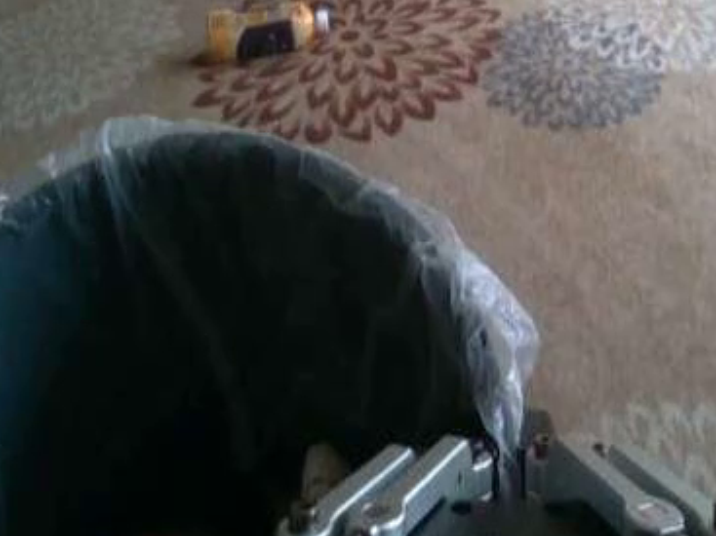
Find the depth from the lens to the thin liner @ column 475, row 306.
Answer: 0.190m
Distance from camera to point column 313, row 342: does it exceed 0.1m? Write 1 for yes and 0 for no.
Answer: 1
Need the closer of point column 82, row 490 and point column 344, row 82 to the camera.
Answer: Point column 82, row 490
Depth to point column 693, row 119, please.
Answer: 0.888m
